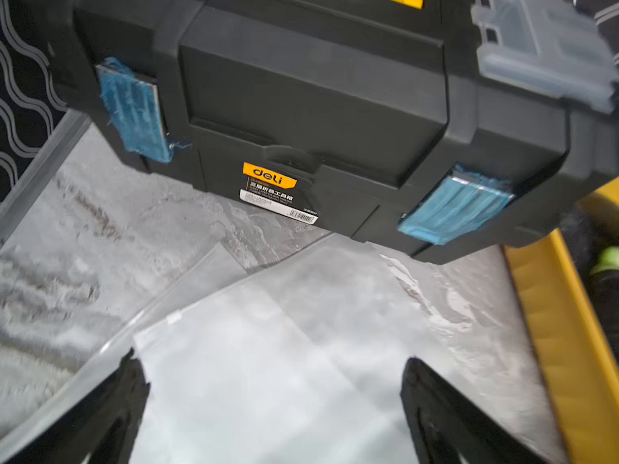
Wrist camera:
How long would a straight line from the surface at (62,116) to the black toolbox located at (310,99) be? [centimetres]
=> 31.8 centimetres
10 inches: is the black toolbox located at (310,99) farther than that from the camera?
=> no
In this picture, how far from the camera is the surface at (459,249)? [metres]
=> 0.267 metres
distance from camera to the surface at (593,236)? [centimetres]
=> 33.0 centimetres
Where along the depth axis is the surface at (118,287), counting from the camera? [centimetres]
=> 23.4 centimetres
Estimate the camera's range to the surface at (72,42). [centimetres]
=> 14.5 centimetres
